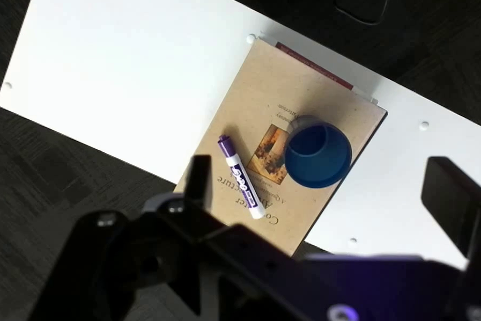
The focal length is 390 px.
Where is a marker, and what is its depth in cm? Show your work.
Location: (256, 207)
Edges: (221, 135), (260, 217)
Size in the image = √((260 − 221)² + (217 − 135)²) = 91 px
Actual size ≈ 12.3 cm
Distance from the camera = focal length × actual size ÷ size in the image = 390 × 12.3 ÷ 91 = 52.7 cm
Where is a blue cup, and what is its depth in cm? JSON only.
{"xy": [318, 152], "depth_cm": 51.3}
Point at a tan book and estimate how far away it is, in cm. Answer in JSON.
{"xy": [279, 90], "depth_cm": 49.9}
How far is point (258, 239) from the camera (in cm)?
9.3
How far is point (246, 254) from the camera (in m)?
0.088
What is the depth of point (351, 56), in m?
1.195
